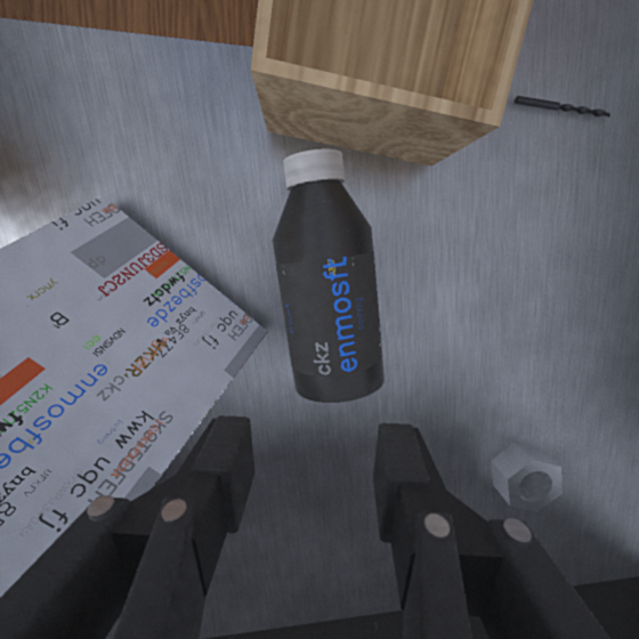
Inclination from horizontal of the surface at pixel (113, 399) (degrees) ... 47
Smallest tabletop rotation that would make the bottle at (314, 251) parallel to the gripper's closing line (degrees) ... 82
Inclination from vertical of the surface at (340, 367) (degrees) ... 89
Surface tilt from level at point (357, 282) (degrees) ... 29
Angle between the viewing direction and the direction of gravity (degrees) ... 14
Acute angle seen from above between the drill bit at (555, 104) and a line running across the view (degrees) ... 6
